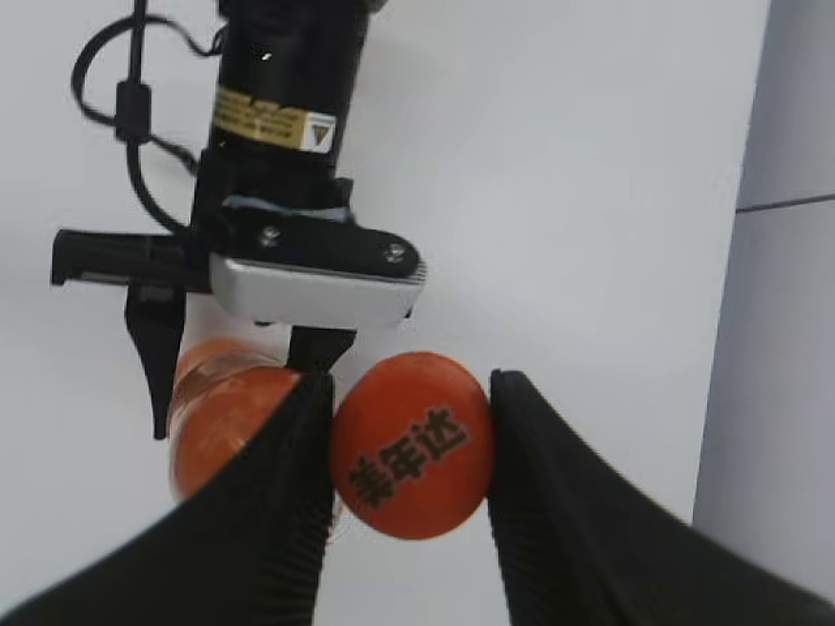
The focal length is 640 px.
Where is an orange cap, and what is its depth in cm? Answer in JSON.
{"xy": [411, 445], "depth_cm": 10.6}
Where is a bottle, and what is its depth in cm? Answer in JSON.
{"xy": [223, 417], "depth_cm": 20.0}
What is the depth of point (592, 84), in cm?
48.5
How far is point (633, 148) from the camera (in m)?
0.496
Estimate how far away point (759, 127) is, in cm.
58.8
